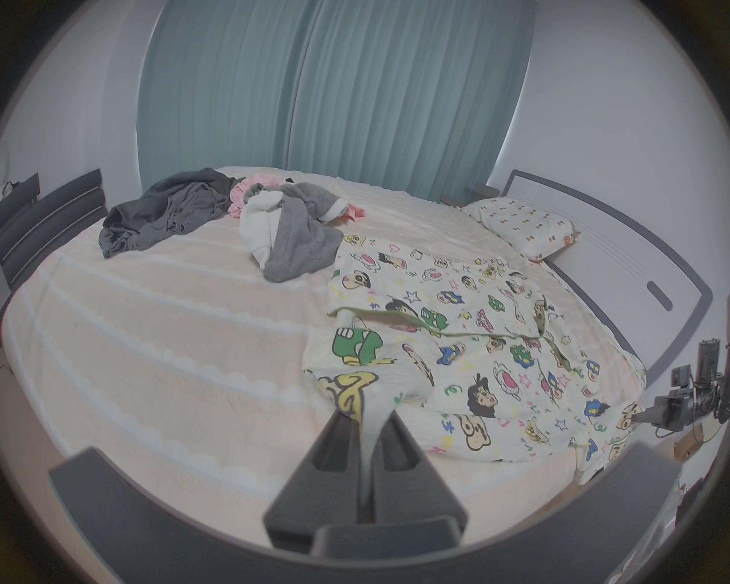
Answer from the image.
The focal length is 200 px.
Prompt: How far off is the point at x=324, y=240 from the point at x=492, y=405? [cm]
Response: 35.2

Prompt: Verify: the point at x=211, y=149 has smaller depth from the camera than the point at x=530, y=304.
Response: no

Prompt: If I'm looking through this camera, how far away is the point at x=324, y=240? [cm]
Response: 34.4

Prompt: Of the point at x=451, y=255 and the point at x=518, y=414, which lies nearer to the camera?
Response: point at x=518, y=414

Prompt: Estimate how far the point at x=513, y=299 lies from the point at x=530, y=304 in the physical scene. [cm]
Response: 5.9

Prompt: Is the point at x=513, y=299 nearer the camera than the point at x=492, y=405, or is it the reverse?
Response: point at x=492, y=405

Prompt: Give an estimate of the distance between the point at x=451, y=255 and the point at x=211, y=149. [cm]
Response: 190.8

